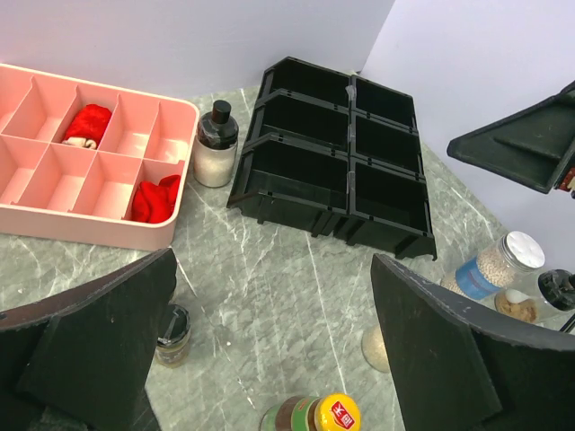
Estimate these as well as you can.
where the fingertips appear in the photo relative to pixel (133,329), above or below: Above.
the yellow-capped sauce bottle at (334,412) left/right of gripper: Right.
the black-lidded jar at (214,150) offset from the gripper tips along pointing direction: 31.5 centimetres.
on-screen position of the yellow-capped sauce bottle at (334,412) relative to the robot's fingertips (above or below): Below.
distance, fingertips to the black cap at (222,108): 37.4 centimetres.
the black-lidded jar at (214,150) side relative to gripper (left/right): Left.
